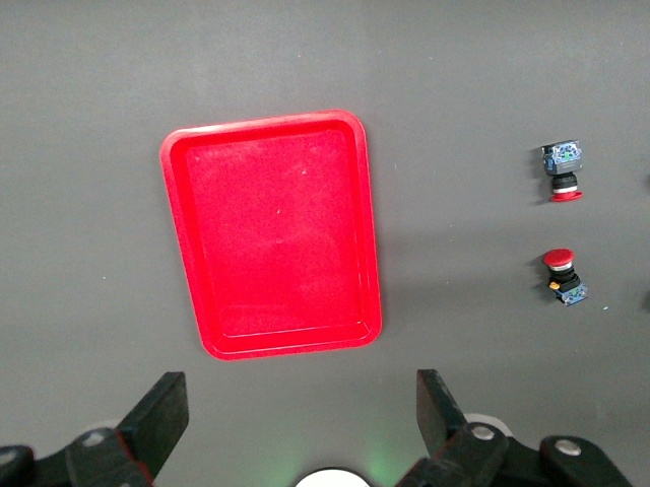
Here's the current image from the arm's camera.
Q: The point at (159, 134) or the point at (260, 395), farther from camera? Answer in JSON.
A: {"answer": "point at (260, 395)"}
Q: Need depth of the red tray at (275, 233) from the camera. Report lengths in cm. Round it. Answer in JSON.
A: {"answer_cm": 56}
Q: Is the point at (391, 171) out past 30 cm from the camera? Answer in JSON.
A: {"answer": true}
